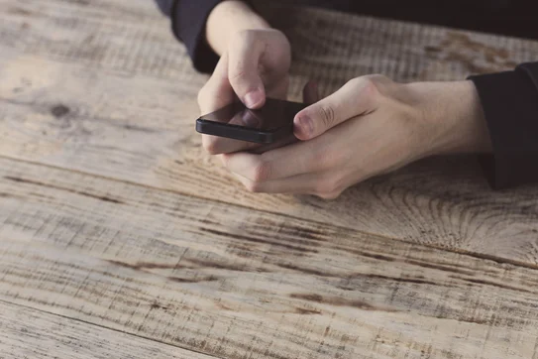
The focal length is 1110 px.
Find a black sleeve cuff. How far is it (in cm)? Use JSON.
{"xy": [514, 129], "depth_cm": 93.5}
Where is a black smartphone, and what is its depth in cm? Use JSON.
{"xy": [253, 122], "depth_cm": 85.8}
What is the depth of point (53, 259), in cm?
88.1
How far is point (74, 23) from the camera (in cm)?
115.0
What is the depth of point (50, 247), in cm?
89.1
